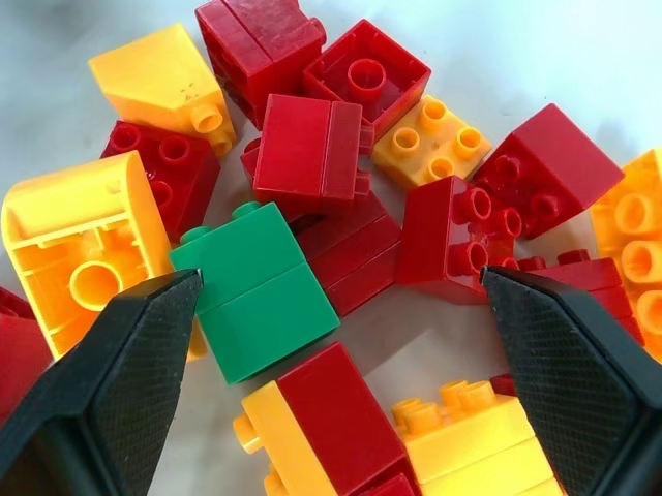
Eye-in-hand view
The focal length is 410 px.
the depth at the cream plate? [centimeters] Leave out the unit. Not visible.
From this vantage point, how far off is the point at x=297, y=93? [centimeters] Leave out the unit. 13.9
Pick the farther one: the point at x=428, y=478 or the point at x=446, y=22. point at x=446, y=22
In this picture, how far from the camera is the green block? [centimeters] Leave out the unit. 10.4
